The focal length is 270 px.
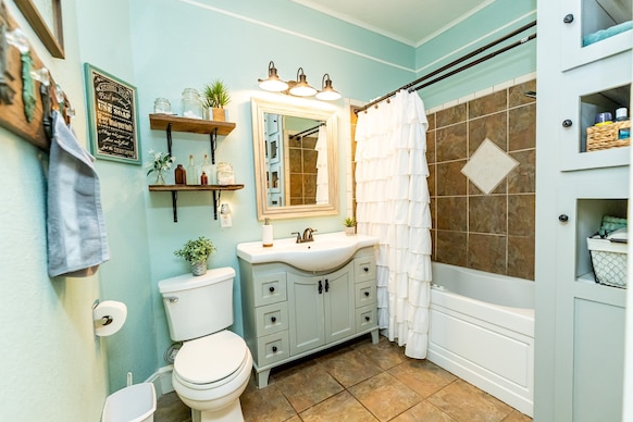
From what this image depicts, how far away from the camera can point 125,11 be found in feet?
5.64

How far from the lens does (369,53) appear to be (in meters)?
2.66

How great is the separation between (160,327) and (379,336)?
175 cm

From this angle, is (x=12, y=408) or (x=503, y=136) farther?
(x=503, y=136)

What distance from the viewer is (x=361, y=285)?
2184 millimetres

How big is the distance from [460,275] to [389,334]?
0.92m

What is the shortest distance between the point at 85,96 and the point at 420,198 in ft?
6.74

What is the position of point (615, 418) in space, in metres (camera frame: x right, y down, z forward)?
(1.22, 0.85, 1.01)

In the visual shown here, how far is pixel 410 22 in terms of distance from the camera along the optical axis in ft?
8.42

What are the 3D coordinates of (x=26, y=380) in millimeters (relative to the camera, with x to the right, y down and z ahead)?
(-644, 378, 616)

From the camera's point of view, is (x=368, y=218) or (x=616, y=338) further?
(x=368, y=218)

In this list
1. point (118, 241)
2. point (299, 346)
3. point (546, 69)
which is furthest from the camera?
point (299, 346)

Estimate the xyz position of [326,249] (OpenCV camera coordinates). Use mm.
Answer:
(80, 278, 1883)

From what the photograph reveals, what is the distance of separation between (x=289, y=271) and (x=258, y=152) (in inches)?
37.6

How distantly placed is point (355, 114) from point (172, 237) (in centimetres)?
193

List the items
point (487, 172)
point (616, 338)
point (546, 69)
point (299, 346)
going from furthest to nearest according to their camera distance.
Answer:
point (487, 172) → point (299, 346) → point (546, 69) → point (616, 338)

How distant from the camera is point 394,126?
208 centimetres

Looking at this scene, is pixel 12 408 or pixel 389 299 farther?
pixel 389 299

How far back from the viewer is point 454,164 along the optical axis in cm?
256

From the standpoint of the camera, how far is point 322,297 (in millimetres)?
2000

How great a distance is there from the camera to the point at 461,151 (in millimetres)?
2479

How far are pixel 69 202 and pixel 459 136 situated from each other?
2764 mm
